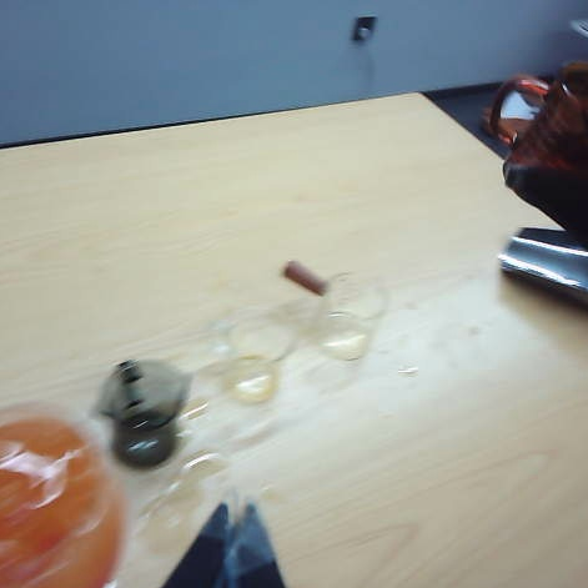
1. What distance along the pointing axis separates the jaws from the cup near (578, 115)? Report lengths in cm.
22.5 cm
2. How far must the end effector move forward until its tips are level with the goblet near (10, 512)? Report lengths in cm.
8.1 cm
3. Which way is the goblet near (10, 512) from the fingertips, left or right, and how far? Report lengths in cm.
left: 9.5 cm
4. vertical gripper-frame offset to the cup near (578, 115)? Report lengths in cm.
up: 2.4 cm
5. How far sideways must you move the gripper to be aligned with the cup near (578, 115)? Report lengths in cm.
right: 14.9 cm
